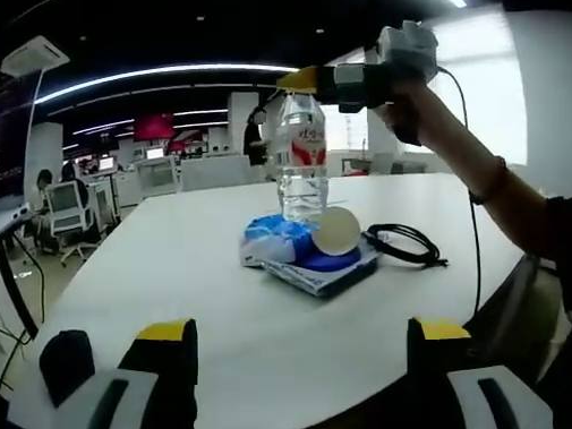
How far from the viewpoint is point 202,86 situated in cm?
466.2

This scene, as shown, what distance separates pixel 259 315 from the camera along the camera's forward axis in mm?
247

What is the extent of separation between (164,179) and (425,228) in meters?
2.38

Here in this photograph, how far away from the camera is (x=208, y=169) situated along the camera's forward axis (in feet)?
4.68

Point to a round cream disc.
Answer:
(338, 229)

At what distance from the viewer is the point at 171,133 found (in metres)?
3.03

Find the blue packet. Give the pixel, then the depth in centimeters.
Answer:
(279, 240), 32.3 centimeters

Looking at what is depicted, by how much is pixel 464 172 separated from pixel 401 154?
9.776 feet

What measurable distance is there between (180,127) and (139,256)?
565.3cm

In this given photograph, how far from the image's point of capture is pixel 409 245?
0.40 meters

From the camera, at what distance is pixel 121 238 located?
505mm

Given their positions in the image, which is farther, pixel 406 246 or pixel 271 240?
pixel 406 246

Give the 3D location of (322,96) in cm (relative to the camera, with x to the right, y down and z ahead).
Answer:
(3.8, -13.1, 24.3)

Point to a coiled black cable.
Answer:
(403, 246)

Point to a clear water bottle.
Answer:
(301, 155)

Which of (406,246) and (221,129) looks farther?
(221,129)

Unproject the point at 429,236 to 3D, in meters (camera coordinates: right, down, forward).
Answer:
(0.294, 0.046, 0.430)

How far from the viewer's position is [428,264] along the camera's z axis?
0.32 meters

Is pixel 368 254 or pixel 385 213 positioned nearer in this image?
pixel 368 254

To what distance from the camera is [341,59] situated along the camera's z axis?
3617 mm

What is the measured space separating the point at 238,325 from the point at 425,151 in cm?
291.1

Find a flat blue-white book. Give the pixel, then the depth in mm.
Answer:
(318, 274), 295 mm
